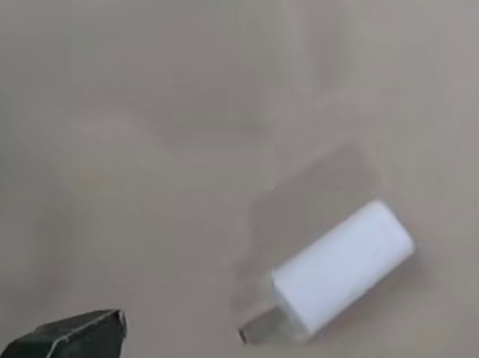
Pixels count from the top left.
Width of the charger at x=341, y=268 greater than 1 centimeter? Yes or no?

yes

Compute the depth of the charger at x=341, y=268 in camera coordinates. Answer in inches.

7.6 inches

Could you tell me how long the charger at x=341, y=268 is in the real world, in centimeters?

6.6 centimeters

